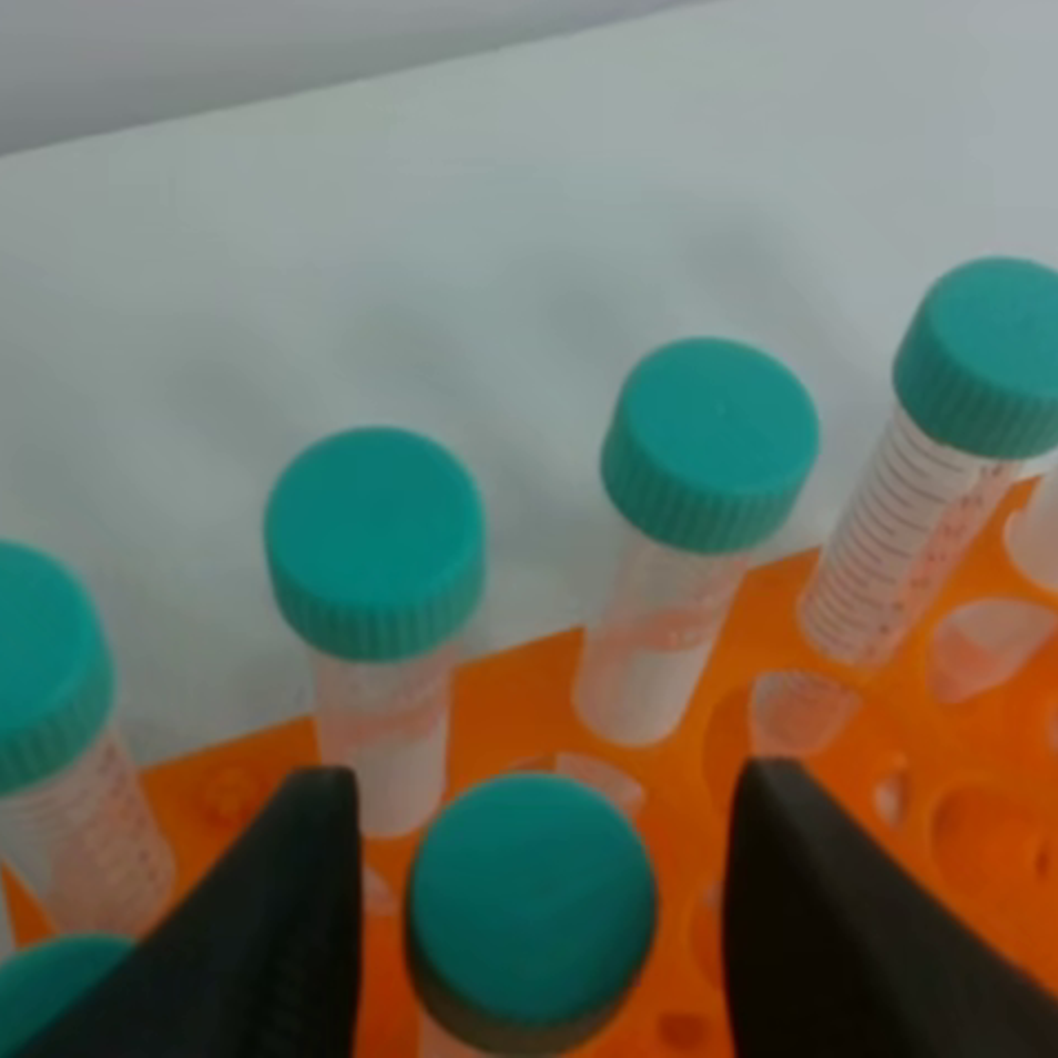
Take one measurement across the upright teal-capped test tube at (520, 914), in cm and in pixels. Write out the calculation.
Physical size ≈ 1.9 cm
Opposite edges: (404, 914), (655, 914)
Size in the image = 655 − 404 = 251 px
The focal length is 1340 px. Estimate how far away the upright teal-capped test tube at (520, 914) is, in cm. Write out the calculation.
Depth = focal length × physical size / size in the image = 1340 × 1.9 / 251 = 10.1 cm
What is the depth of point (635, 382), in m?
0.13
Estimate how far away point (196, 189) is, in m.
0.30
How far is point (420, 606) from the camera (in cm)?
11.6
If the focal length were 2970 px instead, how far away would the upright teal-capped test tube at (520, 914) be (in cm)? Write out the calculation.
Depth = focal length × physical size / size in the image = 2970 × 1.9 / 251 = 22.5 cm
